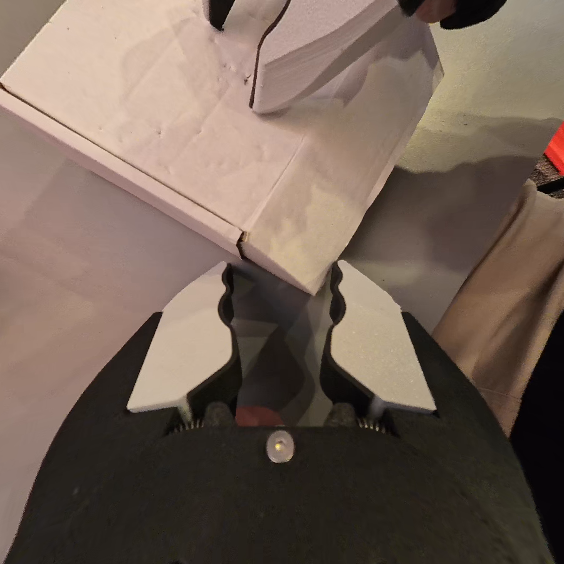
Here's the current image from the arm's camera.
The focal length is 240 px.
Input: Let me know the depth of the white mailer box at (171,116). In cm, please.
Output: The distance between the lens and the white mailer box at (171,116) is 9.5 cm.
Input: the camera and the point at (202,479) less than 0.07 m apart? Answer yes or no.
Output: Yes
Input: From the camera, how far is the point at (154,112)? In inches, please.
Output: Seen from the camera, the point at (154,112) lies at a depth of 3.7 in.
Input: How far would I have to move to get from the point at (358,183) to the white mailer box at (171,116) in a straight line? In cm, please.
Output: The 3D distance between the point at (358,183) and the white mailer box at (171,116) comes to 8.9 cm.
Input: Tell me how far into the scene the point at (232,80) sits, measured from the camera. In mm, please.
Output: The range from the camera to the point at (232,80) is 99 mm.
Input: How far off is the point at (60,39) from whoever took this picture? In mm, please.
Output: The distance between the lens and the point at (60,39) is 90 mm.
